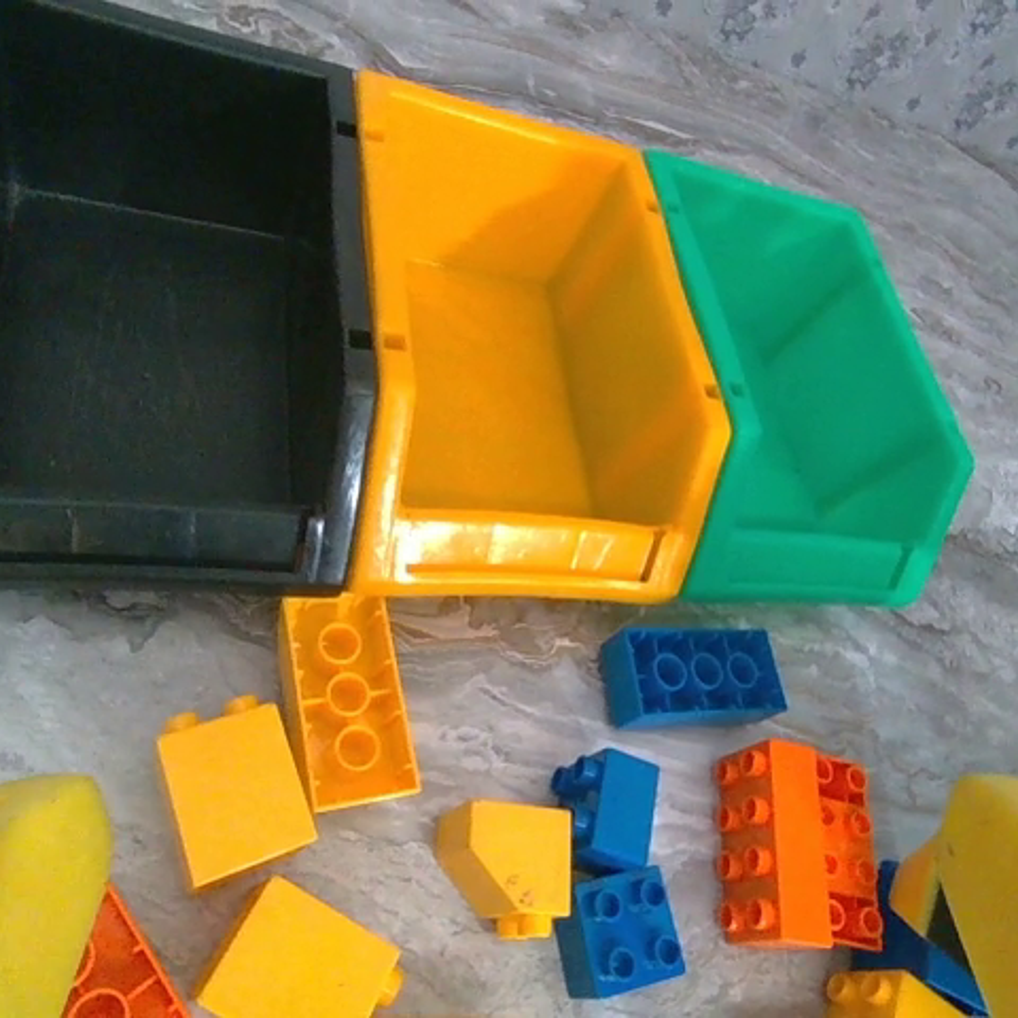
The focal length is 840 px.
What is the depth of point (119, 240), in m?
0.311
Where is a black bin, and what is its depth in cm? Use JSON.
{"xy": [115, 376], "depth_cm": 28.5}
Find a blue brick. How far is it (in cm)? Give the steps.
Pixel: (616, 938)
Endpoints: (561, 948), (672, 920)
Apparent size = √((672 - 561)² + (948 - 920)²) = 114 px
Actual size ≈ 3.5 cm
Distance = focal length × actual size / apparent size = 840 × 3.5 / 114 = 25.8 cm
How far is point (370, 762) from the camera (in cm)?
23.9
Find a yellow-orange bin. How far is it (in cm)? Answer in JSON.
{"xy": [550, 444], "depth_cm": 34.8}
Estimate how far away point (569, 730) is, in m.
0.293
